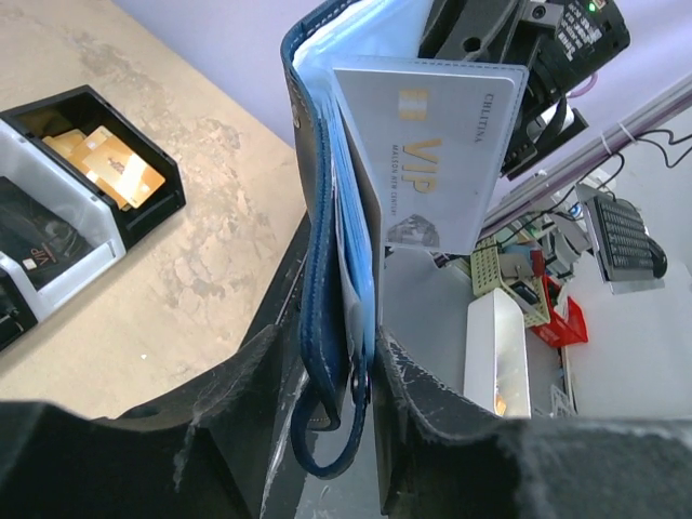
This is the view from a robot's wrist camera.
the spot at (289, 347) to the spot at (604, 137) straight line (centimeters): 65.6
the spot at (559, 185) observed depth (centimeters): 80.6
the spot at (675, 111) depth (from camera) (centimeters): 68.3
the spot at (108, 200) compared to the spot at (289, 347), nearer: spot at (108, 200)
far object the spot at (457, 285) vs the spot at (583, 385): spot at (583, 385)
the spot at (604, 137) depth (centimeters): 74.1
